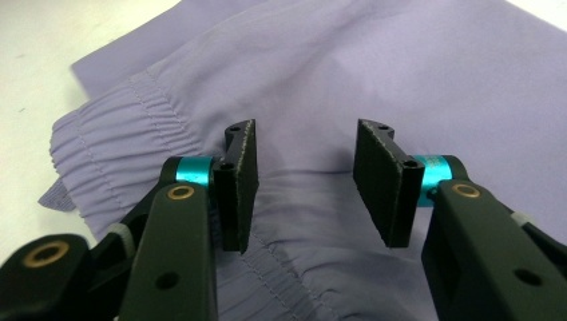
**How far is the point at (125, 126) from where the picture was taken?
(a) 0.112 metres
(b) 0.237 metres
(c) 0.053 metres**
(a)

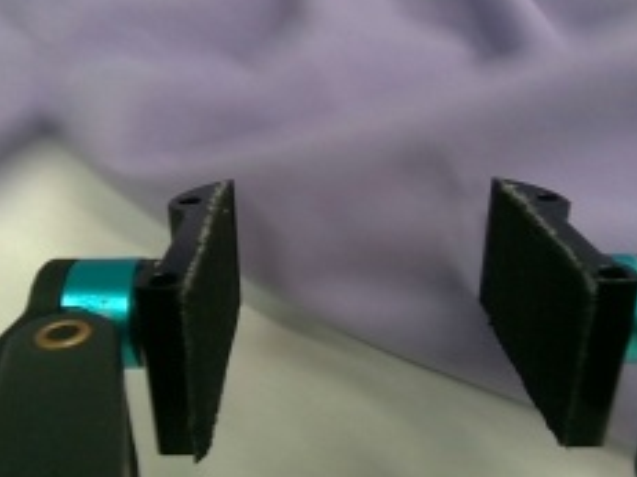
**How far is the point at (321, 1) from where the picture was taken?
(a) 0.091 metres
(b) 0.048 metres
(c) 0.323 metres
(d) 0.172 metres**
(d)

